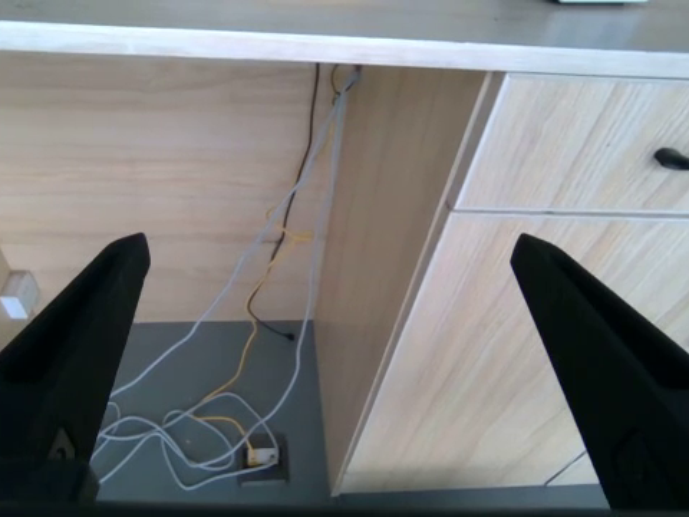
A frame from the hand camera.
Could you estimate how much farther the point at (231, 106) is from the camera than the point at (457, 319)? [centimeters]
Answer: About 28.6 centimeters.
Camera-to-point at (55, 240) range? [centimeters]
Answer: About 100.0 centimeters.
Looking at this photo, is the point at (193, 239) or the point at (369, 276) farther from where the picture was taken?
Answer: The point at (193, 239).
